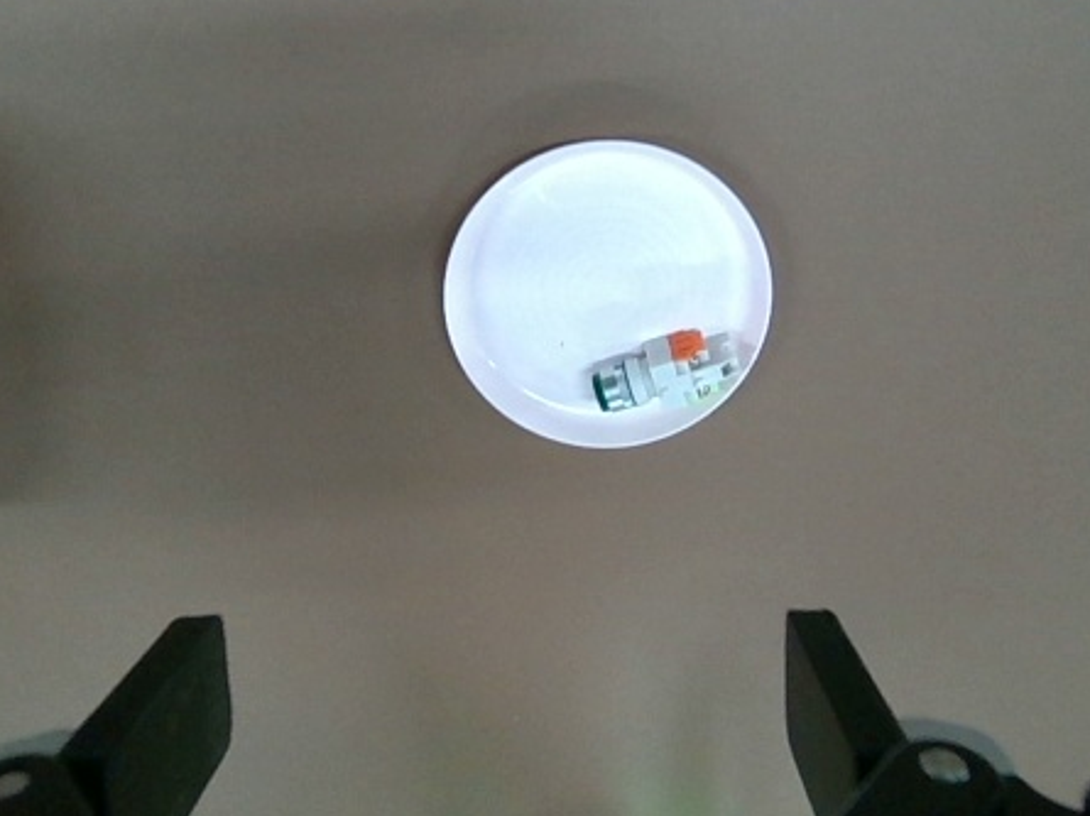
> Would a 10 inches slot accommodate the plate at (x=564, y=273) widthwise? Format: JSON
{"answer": true}
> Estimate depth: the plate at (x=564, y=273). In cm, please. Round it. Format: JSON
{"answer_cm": 54}
